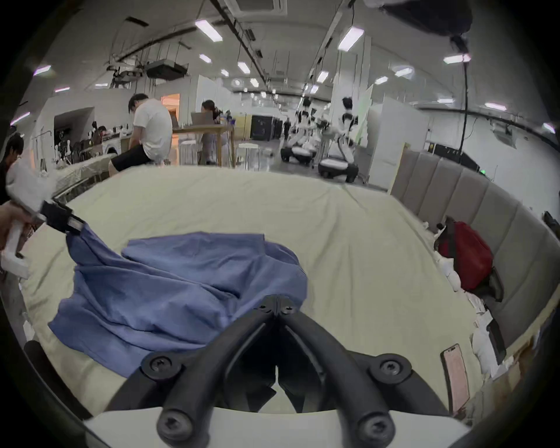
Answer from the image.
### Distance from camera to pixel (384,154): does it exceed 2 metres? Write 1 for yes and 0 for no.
1

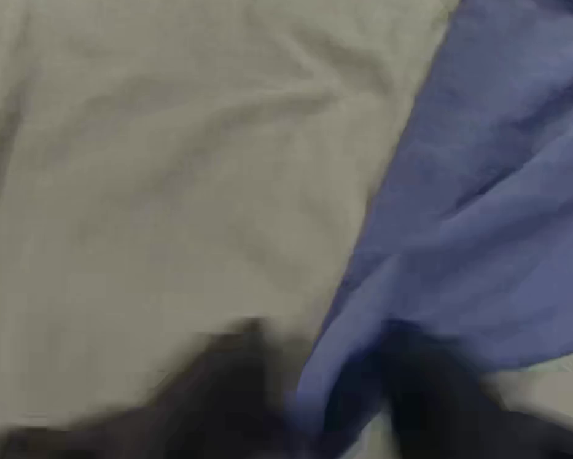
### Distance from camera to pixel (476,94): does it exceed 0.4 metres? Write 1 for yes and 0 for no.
0

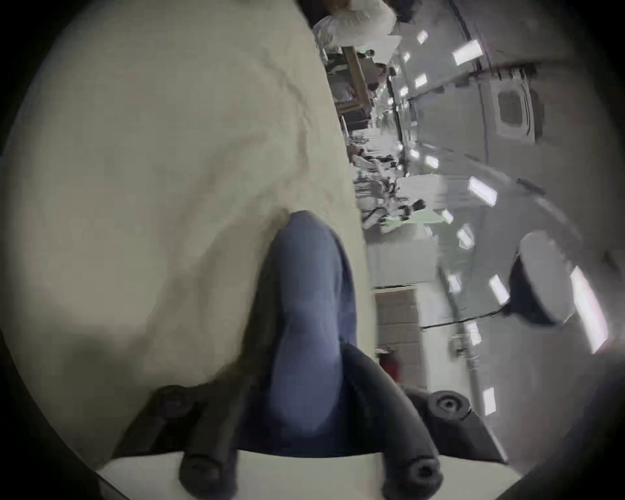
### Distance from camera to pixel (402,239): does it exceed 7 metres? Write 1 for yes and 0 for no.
0

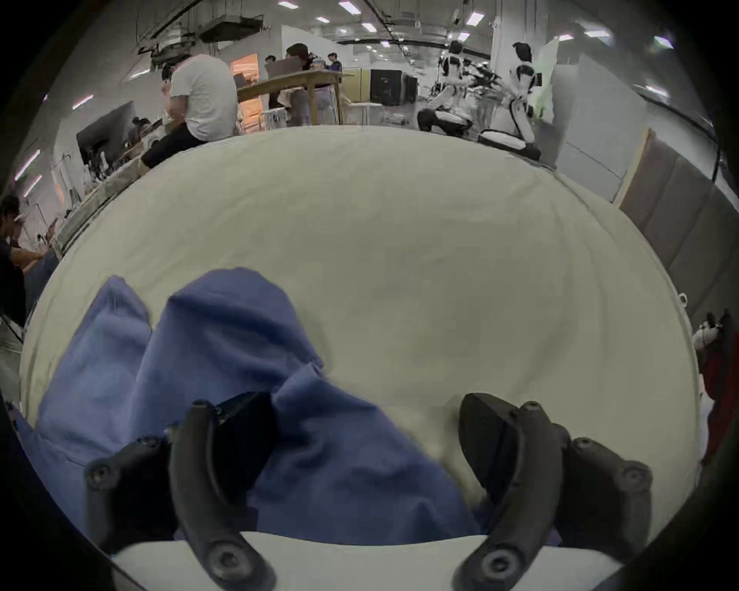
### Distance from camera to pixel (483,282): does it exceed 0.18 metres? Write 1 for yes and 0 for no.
0

